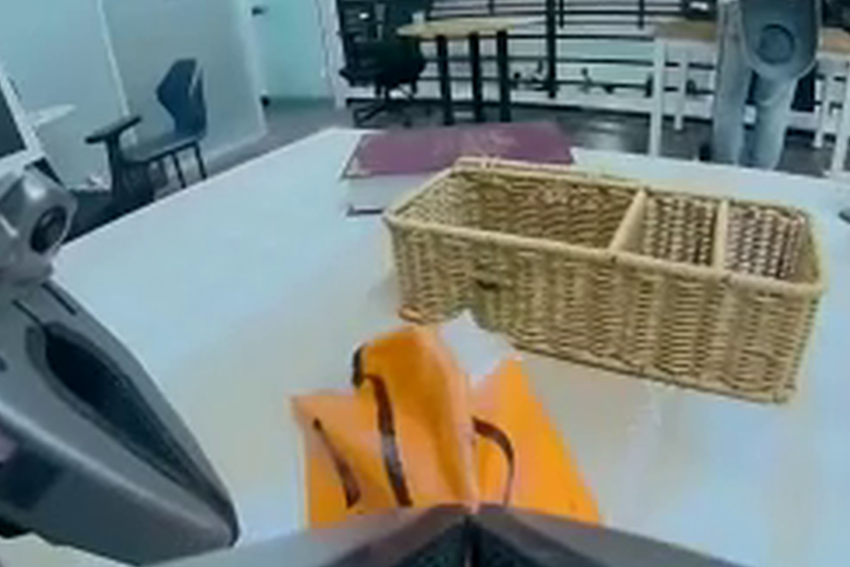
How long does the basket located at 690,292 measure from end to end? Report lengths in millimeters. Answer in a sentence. Physically, the basket located at 690,292 is about 289 mm in length.
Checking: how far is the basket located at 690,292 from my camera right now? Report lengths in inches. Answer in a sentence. From the lens, the basket located at 690,292 is about 12.0 in away.
